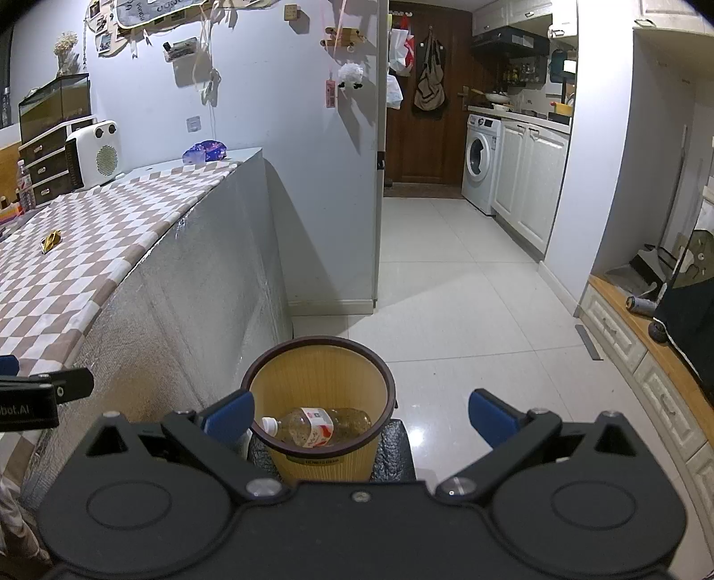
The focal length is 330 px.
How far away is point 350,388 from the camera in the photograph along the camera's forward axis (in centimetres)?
65.8

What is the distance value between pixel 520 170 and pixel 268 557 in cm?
249.3

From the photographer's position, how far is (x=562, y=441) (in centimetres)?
7.3

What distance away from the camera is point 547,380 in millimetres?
1197

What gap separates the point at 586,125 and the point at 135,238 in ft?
6.232

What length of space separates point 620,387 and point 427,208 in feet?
6.862

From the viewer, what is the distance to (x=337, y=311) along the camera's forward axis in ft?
5.023

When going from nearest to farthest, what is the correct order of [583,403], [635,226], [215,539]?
[215,539] < [583,403] < [635,226]

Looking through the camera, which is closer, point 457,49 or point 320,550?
point 320,550

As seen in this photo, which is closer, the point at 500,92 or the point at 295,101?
the point at 295,101

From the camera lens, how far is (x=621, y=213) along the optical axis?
1.192 metres

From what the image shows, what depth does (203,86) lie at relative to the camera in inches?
35.68

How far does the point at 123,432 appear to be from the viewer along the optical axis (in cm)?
6.3

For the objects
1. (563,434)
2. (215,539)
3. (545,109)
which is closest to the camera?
(215,539)

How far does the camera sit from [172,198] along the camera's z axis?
0.573m

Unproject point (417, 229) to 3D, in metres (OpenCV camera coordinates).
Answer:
(0.376, -0.571, 2.326)

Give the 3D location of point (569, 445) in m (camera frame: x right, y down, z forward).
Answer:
(0.056, 0.037, 0.072)

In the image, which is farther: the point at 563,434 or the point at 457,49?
the point at 457,49

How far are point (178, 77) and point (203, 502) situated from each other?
1.383m

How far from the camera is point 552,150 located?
159.1 cm

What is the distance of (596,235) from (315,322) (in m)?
1.441

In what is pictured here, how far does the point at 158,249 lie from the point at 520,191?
230.1 cm

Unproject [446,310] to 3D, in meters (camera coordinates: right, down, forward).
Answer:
(0.397, 0.007, 1.573)
